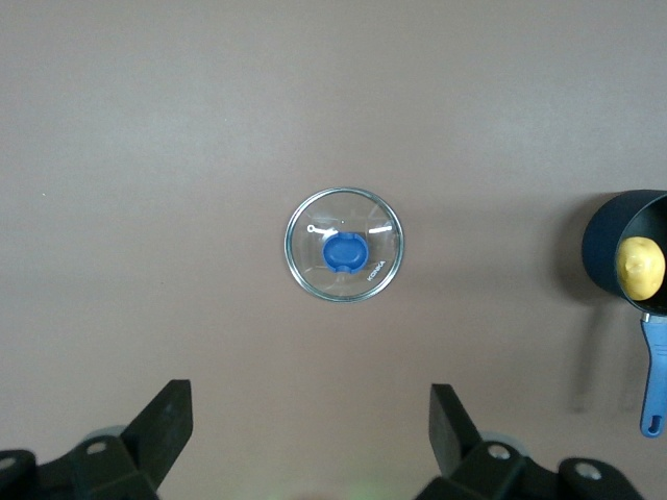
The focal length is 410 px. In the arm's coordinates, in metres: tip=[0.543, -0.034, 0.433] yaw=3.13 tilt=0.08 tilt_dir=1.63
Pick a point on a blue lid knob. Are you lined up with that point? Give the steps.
Blue lid knob: at (346, 249)
Where the gripper would land: (327, 255)
Offset right in the picture: about 0.026 m
Offset up in the picture: about 0.007 m
Picture right, in the arm's axes = (cos(yaw), sin(yaw)) = (cos(3.13), sin(3.13)) = (-1.000, 0.012)
Picture up, in the arm's axes = (-sin(yaw), cos(yaw)) = (-0.012, -1.000)
Move = offset right * picture right + offset up * picture up = 0.026 * (-1.000, 0.012) + 0.007 * (-0.012, -1.000) = (-0.026, -0.007) m
Goal = tip + move = (0.543, -0.034) + (-0.026, -0.007) = (0.517, -0.041) m
Length of the move = sqrt((-0.026)^2 + (-0.007)^2) = 0.027 m
Lined up (within 0.02 m)? 0.027 >= 0.02, so no
